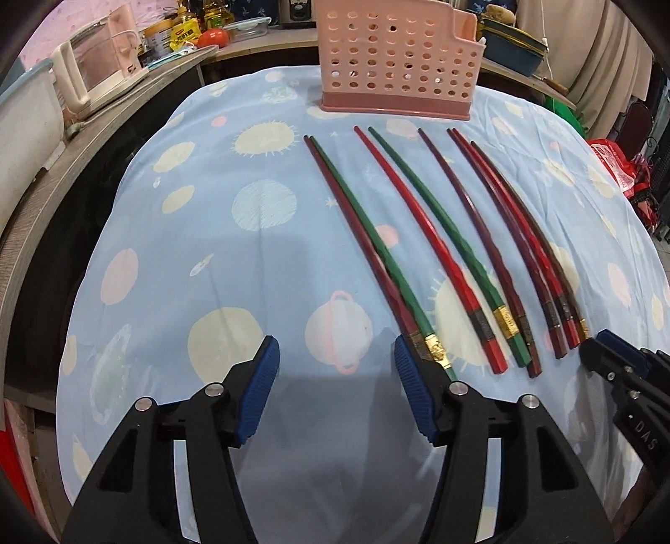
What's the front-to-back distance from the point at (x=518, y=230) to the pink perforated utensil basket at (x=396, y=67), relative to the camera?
41 millimetres
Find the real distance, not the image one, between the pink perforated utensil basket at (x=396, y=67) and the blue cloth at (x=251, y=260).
240 millimetres
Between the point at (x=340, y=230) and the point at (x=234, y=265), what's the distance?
70 millimetres
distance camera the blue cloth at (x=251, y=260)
152 millimetres
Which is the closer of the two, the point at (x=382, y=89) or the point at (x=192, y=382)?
the point at (x=192, y=382)
